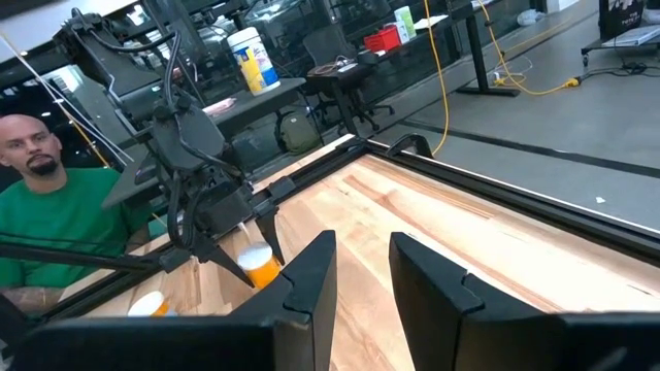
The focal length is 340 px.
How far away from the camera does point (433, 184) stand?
1.766 feet

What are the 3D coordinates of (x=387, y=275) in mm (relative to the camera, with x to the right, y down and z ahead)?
(62, 108, 403)

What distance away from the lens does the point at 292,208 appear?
66.1 cm

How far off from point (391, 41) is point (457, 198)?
2138mm

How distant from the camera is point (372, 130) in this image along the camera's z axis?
3.454 m

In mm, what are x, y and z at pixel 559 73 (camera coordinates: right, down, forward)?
(1961, -989, 2908)

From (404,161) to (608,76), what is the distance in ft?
9.496

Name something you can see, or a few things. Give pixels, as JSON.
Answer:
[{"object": "green shirt", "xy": [57, 223]}]

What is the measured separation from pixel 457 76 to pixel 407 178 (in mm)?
3655

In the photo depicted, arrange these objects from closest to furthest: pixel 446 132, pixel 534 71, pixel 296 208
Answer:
pixel 296 208 → pixel 446 132 → pixel 534 71

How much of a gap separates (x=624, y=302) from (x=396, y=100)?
375.2cm

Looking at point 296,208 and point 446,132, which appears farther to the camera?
point 446,132

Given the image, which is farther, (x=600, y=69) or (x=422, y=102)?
(x=422, y=102)

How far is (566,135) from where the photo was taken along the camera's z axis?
210.1cm

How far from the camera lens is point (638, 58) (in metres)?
2.602

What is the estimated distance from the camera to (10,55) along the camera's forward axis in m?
2.705

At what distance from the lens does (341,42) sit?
3.463 meters

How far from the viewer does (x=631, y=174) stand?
159.8cm
